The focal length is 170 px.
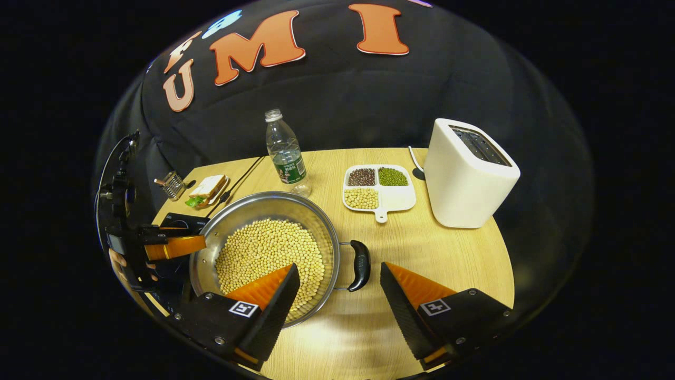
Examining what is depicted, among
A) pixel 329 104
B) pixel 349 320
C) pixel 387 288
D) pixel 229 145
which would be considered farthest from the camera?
pixel 229 145

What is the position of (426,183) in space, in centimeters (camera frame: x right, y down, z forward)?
(19.8, -2.8, 34.7)

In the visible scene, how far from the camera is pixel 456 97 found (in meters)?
0.37

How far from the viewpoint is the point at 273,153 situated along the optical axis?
282 millimetres

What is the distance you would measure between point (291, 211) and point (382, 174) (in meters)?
0.22

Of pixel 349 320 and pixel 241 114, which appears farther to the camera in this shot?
pixel 241 114

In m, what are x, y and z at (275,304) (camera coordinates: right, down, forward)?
(-0.040, 0.078, 0.078)

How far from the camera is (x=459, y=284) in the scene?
0.18 meters

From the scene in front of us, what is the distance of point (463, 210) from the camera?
0.728 ft

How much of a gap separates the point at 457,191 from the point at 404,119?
15.36 inches

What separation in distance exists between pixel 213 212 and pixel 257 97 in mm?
431

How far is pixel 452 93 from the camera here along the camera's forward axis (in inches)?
14.25

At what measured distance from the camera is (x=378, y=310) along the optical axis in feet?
0.60

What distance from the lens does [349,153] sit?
1.663ft

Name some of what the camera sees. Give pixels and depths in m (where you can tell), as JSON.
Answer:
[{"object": "white toaster", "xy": [466, 174], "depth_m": 0.181}, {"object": "pot", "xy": [253, 208], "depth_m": 0.298}, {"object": "water bottle", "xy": [285, 153]}]

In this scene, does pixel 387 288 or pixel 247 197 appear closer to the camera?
pixel 387 288

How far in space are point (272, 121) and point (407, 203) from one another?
300 mm

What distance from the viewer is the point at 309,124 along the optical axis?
1.730ft
